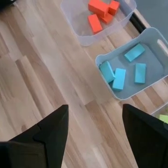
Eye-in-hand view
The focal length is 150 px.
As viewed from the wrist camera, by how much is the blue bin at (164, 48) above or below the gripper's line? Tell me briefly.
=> Offset is 0.2 centimetres up.
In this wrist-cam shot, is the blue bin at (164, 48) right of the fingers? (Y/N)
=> Y.
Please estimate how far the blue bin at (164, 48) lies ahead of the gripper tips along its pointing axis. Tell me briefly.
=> About 33.3 centimetres, forward only.
